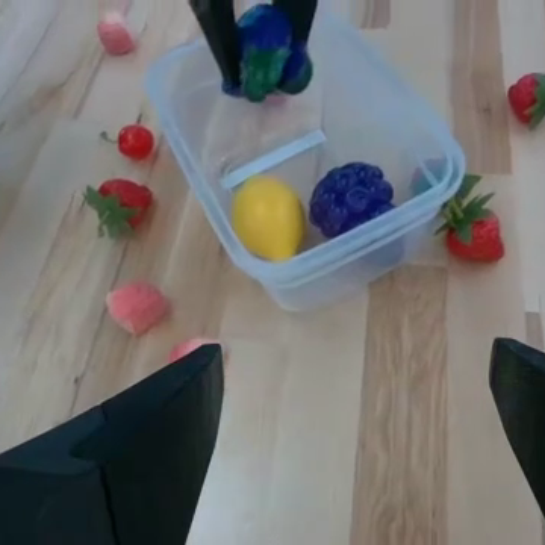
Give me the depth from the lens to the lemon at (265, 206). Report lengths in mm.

286 millimetres

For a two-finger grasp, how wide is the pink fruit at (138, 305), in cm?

2.9 centimetres

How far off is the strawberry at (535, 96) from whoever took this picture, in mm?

328 millimetres

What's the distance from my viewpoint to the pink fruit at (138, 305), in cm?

28.7 centimetres

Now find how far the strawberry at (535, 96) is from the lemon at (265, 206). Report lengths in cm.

19.9 centimetres

